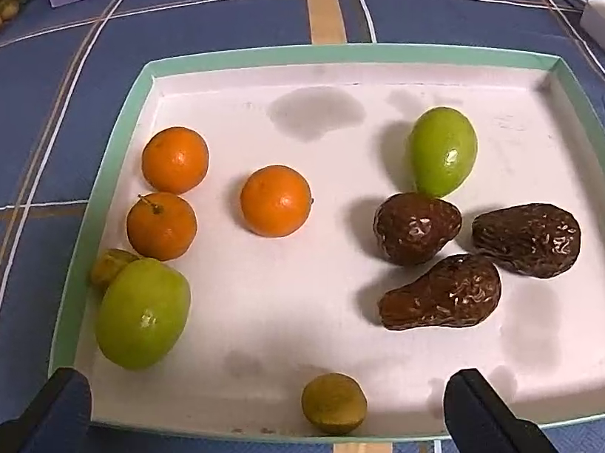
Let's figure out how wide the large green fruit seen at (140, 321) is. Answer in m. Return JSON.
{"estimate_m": 0.037}
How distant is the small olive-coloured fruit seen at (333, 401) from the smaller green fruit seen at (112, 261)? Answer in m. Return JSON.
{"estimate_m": 0.122}
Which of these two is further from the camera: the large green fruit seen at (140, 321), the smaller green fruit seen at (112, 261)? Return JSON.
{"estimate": "smaller green fruit"}
